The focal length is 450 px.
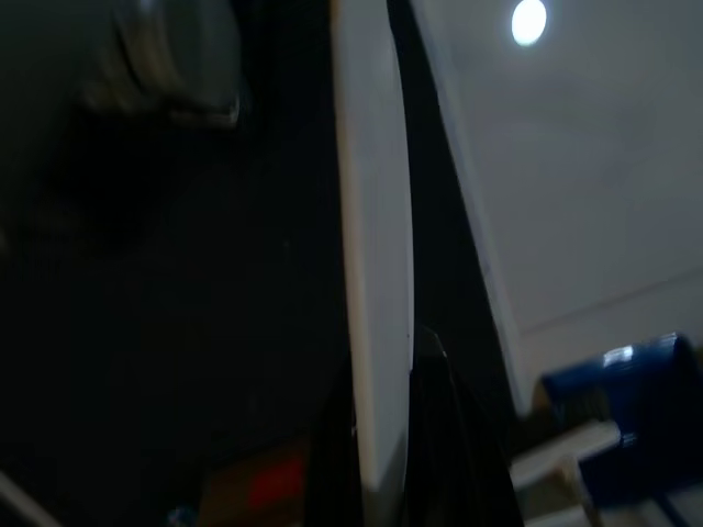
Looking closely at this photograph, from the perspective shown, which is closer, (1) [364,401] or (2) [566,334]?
(1) [364,401]

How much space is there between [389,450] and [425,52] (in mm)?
635

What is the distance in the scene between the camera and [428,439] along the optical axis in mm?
68

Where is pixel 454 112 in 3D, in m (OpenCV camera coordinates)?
(0.146, -0.208, 0.633)

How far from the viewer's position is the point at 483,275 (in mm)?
729

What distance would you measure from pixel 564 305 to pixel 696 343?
28.6 cm

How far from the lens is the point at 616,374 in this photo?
826 mm

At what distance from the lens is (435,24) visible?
0.59 meters

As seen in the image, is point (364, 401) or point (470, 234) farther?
point (470, 234)

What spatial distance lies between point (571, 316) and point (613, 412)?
241 mm

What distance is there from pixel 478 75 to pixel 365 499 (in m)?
0.64

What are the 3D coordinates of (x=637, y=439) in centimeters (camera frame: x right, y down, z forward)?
(57.0, 36.4, 87.9)

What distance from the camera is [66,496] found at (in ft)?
2.79

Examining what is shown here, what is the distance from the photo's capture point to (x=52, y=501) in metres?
0.85

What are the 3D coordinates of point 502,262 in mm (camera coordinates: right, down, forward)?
(247, 9, 726)

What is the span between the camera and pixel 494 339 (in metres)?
0.78

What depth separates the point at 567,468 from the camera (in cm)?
76.6

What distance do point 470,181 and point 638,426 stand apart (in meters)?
0.62

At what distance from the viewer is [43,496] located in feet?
2.76

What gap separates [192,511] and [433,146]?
0.79 m
